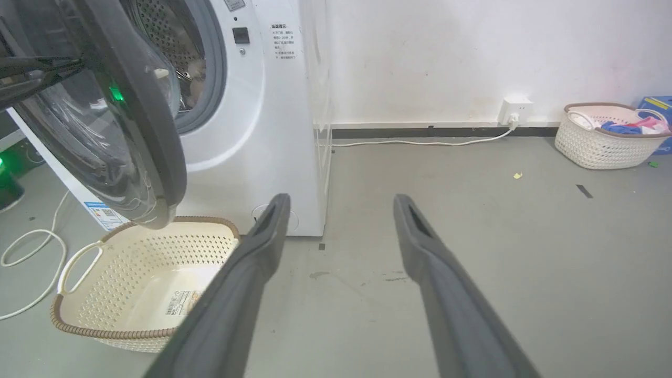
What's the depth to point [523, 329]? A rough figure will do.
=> 0.49 m
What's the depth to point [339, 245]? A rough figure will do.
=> 0.67 m
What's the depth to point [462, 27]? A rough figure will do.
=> 0.80 m
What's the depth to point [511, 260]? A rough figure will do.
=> 0.61 m
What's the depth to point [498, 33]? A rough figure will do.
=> 0.81 m
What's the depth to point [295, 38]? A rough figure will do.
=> 0.37 m
